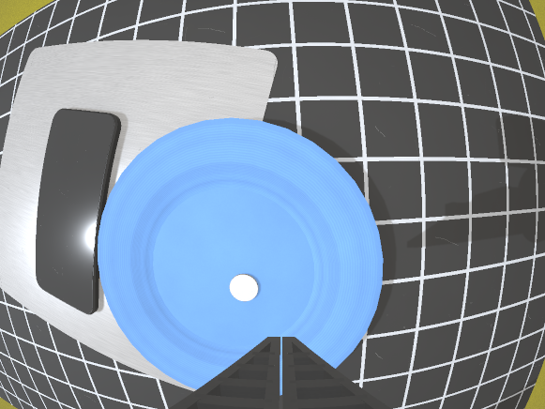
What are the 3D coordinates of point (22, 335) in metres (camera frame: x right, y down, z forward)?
(-0.286, 0.147, 0.200)

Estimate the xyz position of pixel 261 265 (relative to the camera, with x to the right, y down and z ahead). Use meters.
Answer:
(-0.007, 0.039, 0.173)

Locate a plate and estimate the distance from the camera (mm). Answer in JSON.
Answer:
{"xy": [229, 228], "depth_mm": 173}

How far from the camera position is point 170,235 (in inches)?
6.94

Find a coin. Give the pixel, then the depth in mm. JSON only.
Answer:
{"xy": [244, 287], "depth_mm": 172}

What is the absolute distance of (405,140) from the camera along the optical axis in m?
0.168

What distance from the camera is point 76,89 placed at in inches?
7.14

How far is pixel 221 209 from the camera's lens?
0.568 ft

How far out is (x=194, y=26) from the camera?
0.569 ft

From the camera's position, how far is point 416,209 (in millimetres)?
170

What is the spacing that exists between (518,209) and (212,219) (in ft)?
0.782

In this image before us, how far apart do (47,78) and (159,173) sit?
0.175m

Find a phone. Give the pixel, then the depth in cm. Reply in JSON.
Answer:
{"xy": [74, 204], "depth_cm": 17.6}

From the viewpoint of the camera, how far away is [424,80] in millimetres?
165

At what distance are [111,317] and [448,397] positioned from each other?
304 millimetres

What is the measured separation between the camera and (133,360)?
0.188 meters

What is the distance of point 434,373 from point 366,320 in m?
0.102
